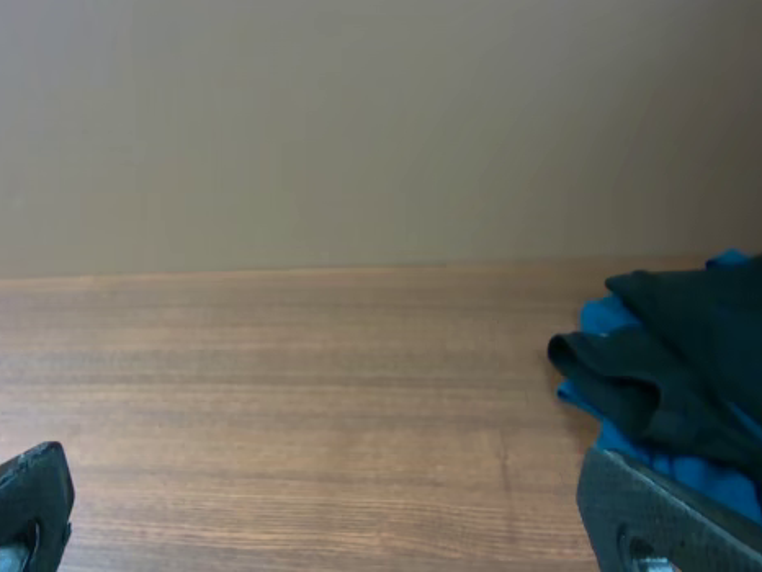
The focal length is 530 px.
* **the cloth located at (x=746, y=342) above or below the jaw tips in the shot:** above
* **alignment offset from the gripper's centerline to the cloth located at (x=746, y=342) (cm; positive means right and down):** [+28, +12]
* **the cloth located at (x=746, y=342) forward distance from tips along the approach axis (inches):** 9
